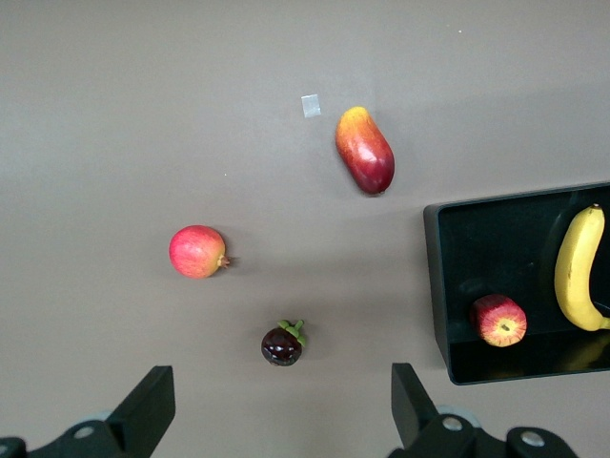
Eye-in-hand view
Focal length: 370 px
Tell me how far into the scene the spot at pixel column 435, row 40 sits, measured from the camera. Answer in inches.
20.0
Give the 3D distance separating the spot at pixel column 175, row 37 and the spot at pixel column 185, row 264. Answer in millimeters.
325
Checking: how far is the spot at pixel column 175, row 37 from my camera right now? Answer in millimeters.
526
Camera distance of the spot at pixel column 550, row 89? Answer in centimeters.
50.9
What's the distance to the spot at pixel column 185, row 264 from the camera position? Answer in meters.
0.514
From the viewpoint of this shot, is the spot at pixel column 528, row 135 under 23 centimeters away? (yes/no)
No.
